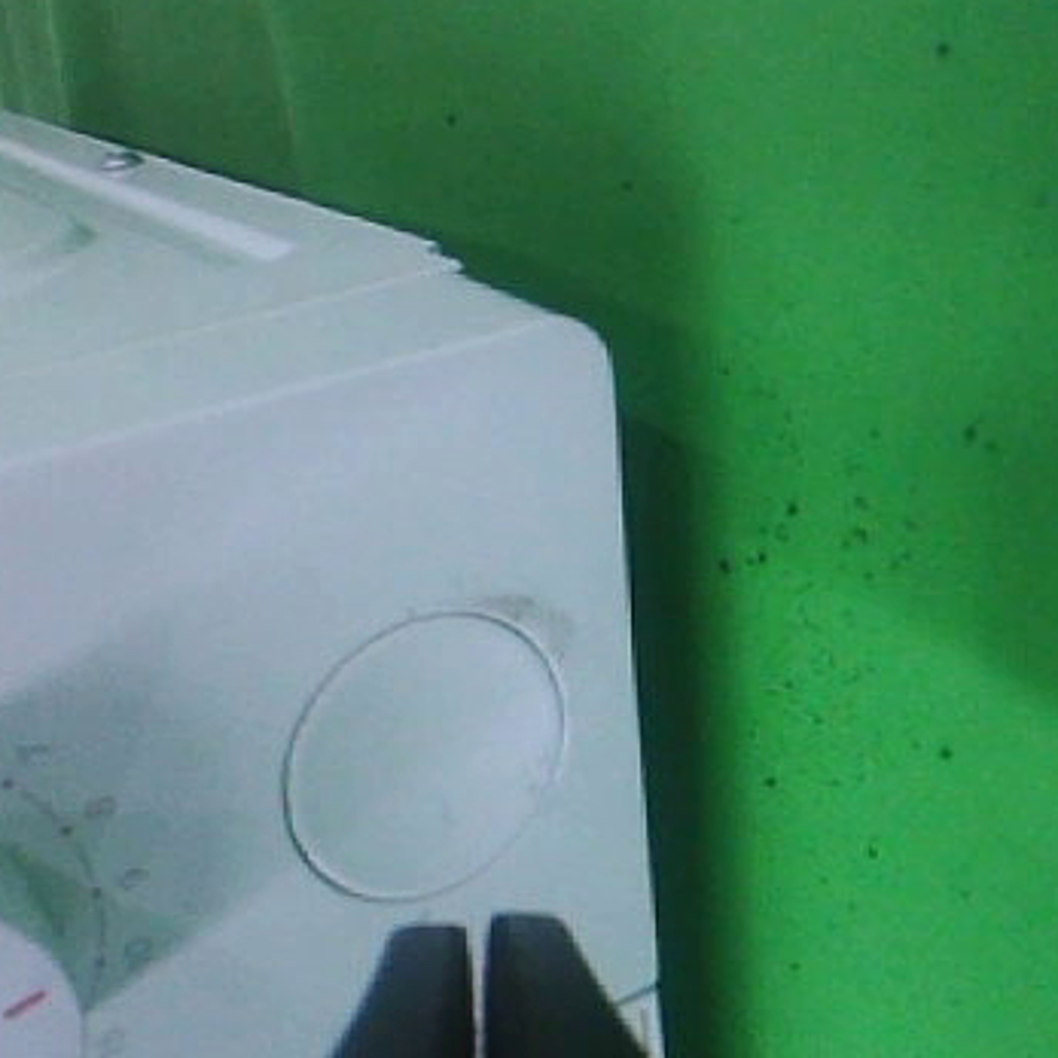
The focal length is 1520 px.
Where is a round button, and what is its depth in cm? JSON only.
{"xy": [422, 757], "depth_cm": 16.6}
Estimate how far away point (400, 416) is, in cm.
15.3
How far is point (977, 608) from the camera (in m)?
0.146
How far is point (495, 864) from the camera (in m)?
0.176
